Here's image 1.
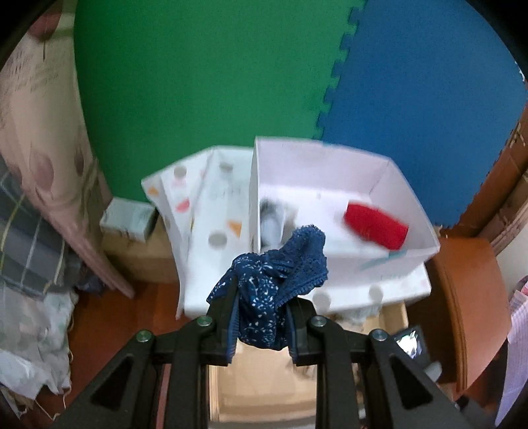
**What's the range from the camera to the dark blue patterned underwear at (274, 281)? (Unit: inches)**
It's 4.1 inches away.

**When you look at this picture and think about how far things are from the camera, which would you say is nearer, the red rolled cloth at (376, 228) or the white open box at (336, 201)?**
The red rolled cloth is nearer.

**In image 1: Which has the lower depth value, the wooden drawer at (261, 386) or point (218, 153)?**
The wooden drawer at (261, 386), by the look of it.

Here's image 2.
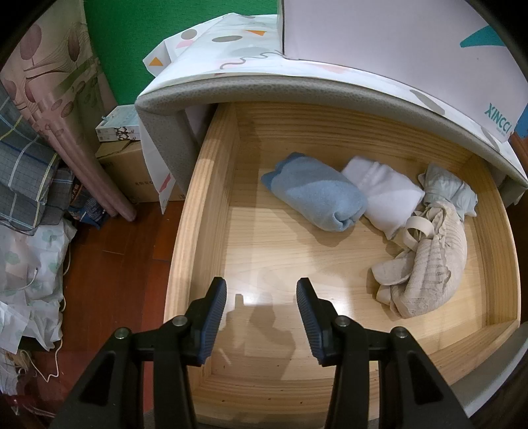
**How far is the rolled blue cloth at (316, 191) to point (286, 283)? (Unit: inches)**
roughly 3.4 inches

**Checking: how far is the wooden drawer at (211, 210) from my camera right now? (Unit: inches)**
Roughly 5.8 inches.

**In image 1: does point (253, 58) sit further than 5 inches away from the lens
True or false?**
true

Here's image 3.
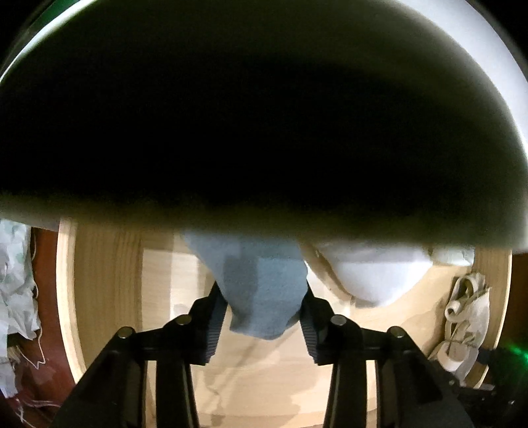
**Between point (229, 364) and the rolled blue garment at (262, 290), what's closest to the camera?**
The rolled blue garment at (262, 290) is closer to the camera.

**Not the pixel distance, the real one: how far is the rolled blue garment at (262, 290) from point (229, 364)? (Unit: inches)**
Looks like 3.4 inches.

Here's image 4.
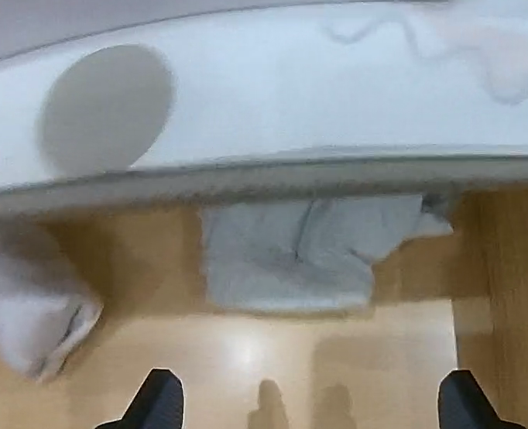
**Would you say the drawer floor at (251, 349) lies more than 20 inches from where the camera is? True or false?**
false

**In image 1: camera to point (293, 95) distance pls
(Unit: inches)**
It's 16.0 inches away.

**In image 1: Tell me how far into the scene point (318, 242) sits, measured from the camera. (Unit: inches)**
It's about 4.5 inches away.

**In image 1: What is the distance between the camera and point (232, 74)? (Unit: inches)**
That's 14.2 inches.

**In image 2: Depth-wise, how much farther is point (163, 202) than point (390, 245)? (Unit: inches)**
by 2.7 inches

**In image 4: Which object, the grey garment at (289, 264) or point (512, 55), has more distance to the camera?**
Looks like the grey garment at (289, 264).

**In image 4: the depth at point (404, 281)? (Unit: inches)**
8.6 inches.

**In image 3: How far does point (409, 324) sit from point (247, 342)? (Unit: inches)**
My estimate is 6.1 inches.

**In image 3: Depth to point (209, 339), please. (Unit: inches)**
2.8 inches or so.

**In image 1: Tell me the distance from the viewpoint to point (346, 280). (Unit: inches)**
Somewhere near 11.4 inches.

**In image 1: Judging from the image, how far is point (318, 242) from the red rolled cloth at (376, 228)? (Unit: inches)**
I'd say 10.6 inches.

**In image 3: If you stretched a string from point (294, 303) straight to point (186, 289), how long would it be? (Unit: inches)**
The distance is about 3.1 inches.

